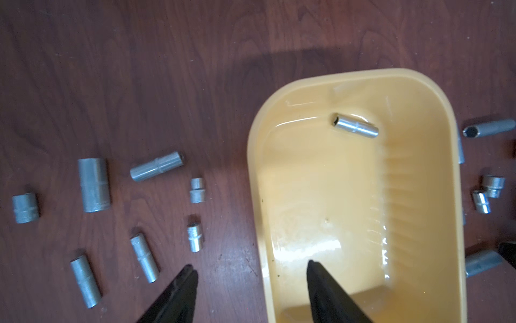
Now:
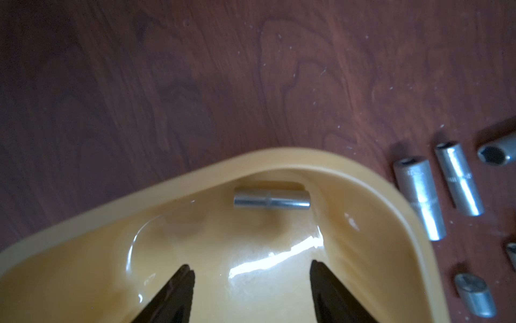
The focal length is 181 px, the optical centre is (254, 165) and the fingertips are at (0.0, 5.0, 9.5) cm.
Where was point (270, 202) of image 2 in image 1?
[356, 128]
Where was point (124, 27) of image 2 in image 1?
[293, 11]
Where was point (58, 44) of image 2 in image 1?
[253, 9]
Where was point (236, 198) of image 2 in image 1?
[338, 121]
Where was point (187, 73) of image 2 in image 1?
[320, 46]
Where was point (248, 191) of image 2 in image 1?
[344, 120]
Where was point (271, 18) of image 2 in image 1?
[370, 29]
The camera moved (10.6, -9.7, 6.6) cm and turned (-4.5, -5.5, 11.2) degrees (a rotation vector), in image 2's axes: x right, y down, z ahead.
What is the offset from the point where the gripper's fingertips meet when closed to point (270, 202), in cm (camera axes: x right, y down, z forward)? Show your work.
Same point in image 1: (356, 128)
Lens distortion: small
With the camera's turn undone = (356, 128) rotated by (4.5, 5.5, -11.2) degrees = (371, 87)
Disparity in y = 87 - 202 = -115 px
Pixels from centre = 87 - 165 = -78 px
Depth = (focal length * move down - pixels from centre * move ahead) / disparity = (181 * (-9.7) - (-78) * 6.6) / (-115) = (-1755.7 - (-514.8)) / (-115) = -1240.9 / (-115) = 10.8 cm
Right of the camera = (x - centre x) * depth / focal length = (270 - 254) * 10.8 / 181 = 1.0 cm
Down from the camera = (y - centre y) * depth / focal length = (202 - 165) * 10.8 / 181 = 2.2 cm
Offset = (right, down, depth) - fingertips = (1.0, 2.2, 10.8) - (0.0, 5.0, 9.5) = (1.0, -2.8, 1.3) cm
Would the fingertips close on that exact spot? no
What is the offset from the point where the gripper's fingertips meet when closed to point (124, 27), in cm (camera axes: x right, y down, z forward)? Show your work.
Same point in image 1: (293, 11)
Lens distortion: small
With the camera's turn undone = (293, 11) rotated by (4.5, 5.5, -11.2) degrees = (280, -26)
Disparity in x = 280 - 124 = 156 px
Pixels from centre = 280 - 254 = 26 px
Depth = (focal length * move right - pixels from centre * move ahead) / disparity = (181 * 10.6 - 26 * 6.6) / 156 = (1918.6 - 171.6) / 156 = 1747 / 156 = 11.2 cm
Right of the camera ~ -8.0 cm
Down from the camera ~ -8.0 cm
Offset = (right, down, depth) - fingertips = (-8.0, -8.0, 11.2) - (0.0, 5.0, 9.5) = (-8.0, -13.0, 1.7) cm
Would the fingertips close on that exact spot? no
